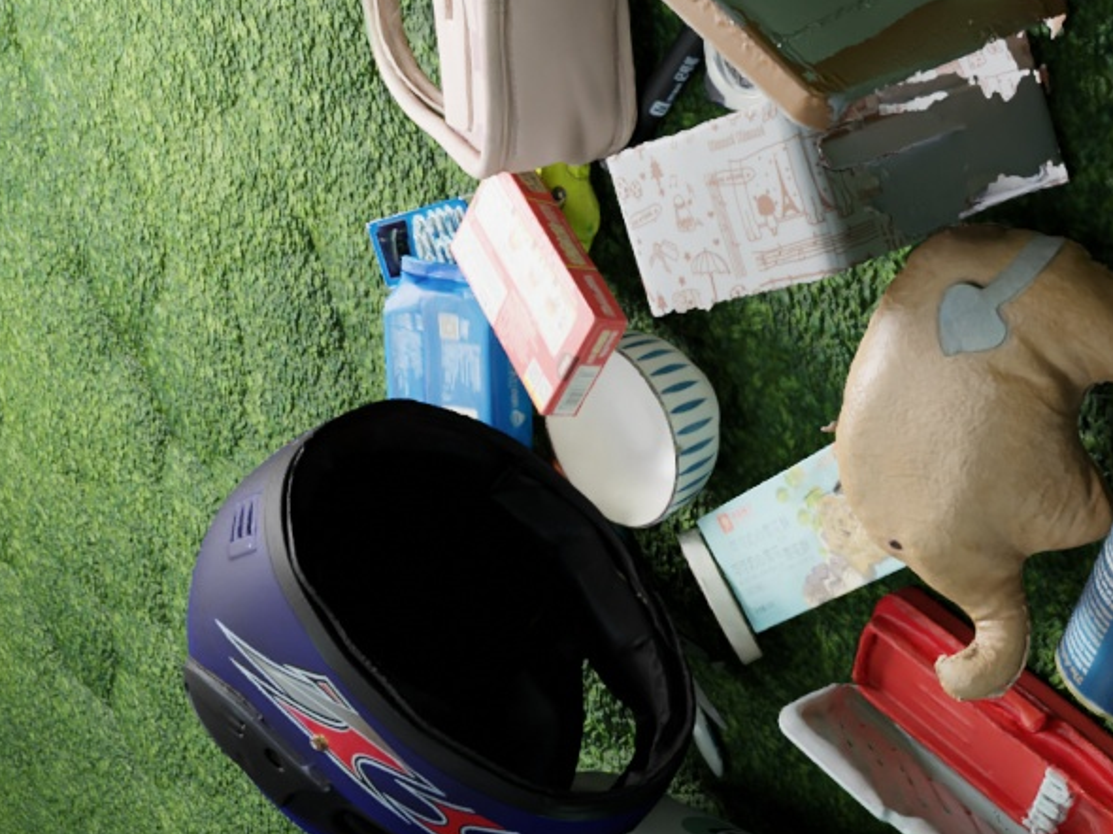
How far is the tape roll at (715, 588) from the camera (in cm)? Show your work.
Edges: (684, 529), (755, 662)
Actual size parallel to the image plane ≈ 8.9 cm
Size in the image = √((755 − 684)² + (662 − 529)²) = 151 px
Focal length ≈ 1730 px
Distance = focal length × actual size ÷ size in the image = 1730 × 8.9 ÷ 151 = 102.0 cm
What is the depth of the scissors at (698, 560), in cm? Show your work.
Edges: (564, 448), (722, 756)
Actual size parallel to the image plane ≈ 22.2 cm
Size in the image = √((722 − 564)² + (756 − 448)²) = 346 px
Distance = focal length × actual size ÷ size in the image = 1730 × 22.2 ÷ 346 = 111.0 cm
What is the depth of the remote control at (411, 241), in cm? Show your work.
Edges: (368, 238), (467, 205)
Actual size parallel to the image plane ≈ 7.0 cm
Size in the image = √((467 − 368)² + (238 − 205)²) = 104 px
Distance = focal length × actual size ÷ size in the image = 1730 × 7.0 ÷ 104 = 116.4 cm
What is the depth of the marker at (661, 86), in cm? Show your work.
Edges: (698, 35), (627, 145)
Actual size parallel to the image plane ≈ 7.3 cm
Size in the image = √((698 − 627)² + (145 − 35)²) = 131 px
Distance = focal length × actual size ÷ size in the image = 1730 × 7.3 ÷ 131 = 96.4 cm
